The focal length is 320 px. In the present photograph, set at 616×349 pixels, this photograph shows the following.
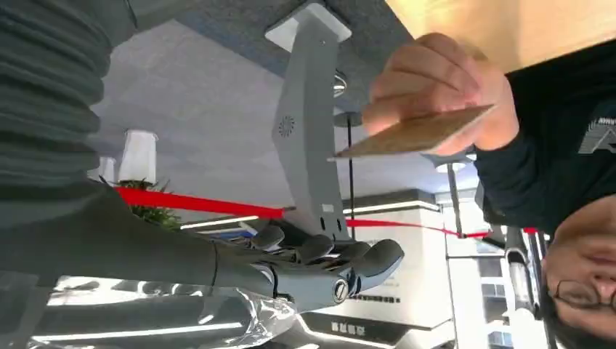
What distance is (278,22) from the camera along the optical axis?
1.59 meters

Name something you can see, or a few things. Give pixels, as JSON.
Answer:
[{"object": "card", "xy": [414, 133]}]

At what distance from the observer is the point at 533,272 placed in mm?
1676

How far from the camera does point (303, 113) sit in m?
1.39

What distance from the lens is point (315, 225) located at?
4.223 feet

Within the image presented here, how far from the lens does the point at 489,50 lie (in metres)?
0.48
